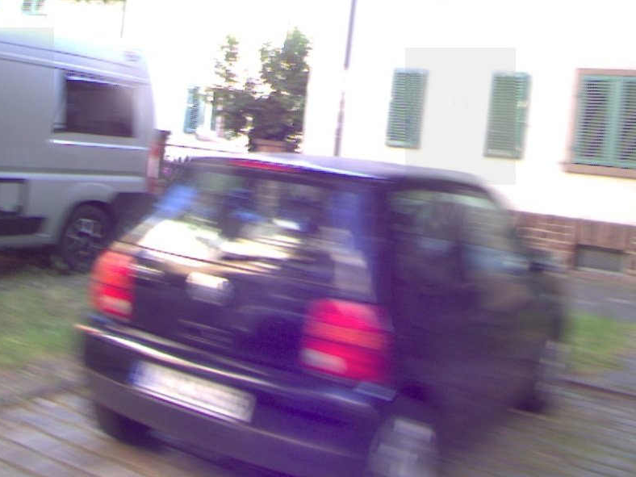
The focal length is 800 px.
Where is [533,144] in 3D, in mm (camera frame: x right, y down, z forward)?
(3479, -1484, 12819)

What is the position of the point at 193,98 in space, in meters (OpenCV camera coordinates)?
(-3.45, -3.74, 21.72)

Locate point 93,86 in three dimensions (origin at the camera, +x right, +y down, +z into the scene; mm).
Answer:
(-2319, -1514, 8084)

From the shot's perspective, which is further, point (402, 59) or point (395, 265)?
point (402, 59)

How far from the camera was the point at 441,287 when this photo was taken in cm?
358

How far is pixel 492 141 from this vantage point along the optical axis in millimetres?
13085

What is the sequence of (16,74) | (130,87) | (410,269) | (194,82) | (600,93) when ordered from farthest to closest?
(194,82) > (600,93) > (130,87) > (16,74) > (410,269)

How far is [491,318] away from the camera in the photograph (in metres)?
3.97

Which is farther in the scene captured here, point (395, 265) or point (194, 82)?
point (194, 82)

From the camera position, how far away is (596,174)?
12359 millimetres

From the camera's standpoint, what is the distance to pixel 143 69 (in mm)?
8659

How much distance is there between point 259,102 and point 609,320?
990 centimetres

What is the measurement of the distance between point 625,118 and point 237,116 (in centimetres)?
765

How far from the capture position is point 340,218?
3335 millimetres

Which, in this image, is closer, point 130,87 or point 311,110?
point 130,87

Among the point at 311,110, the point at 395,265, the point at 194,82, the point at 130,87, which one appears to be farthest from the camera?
the point at 194,82

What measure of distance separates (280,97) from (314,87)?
4.98 ft

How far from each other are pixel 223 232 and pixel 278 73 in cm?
1279

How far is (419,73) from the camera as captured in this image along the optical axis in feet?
45.0

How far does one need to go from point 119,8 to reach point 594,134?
8217 mm

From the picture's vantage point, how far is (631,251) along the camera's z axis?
1212 cm

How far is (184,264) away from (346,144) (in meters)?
11.2

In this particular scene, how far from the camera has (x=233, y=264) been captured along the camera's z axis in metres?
3.20
